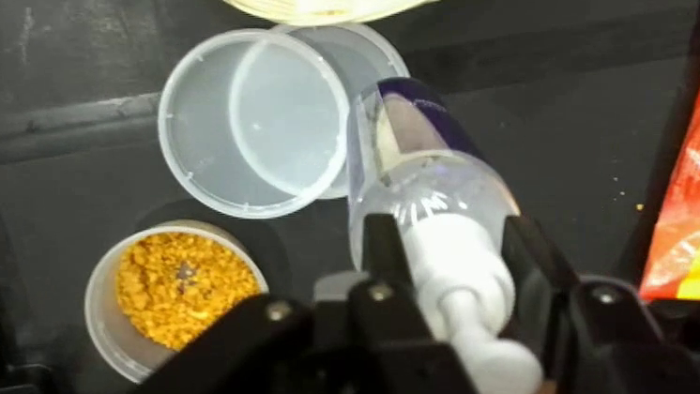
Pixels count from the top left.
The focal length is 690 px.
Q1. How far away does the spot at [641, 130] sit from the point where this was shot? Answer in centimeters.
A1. I'd say 45.9 cm.

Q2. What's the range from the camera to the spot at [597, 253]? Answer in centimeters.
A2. Maybe 48.7 cm.

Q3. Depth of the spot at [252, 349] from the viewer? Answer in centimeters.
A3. Estimated at 10.7 cm.

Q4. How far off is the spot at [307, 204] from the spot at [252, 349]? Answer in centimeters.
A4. approx 34.9 cm

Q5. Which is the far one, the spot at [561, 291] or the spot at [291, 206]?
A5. The more distant is the spot at [291, 206].

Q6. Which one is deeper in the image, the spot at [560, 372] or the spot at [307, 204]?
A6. The spot at [307, 204] is farther.

